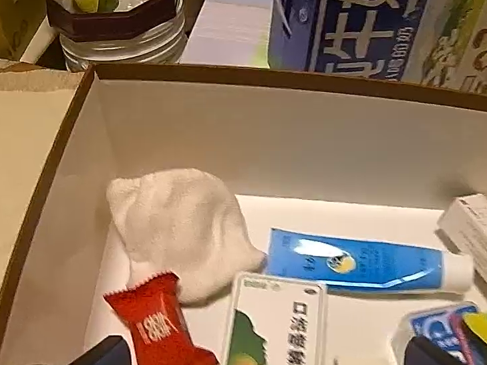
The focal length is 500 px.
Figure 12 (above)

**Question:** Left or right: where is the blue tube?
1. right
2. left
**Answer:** 1

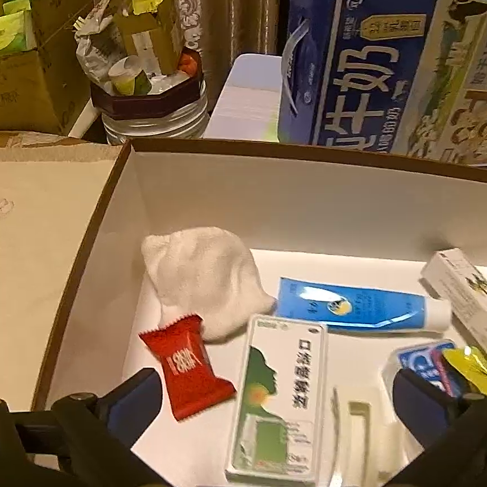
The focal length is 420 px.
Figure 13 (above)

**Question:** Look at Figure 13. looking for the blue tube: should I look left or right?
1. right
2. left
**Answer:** 1

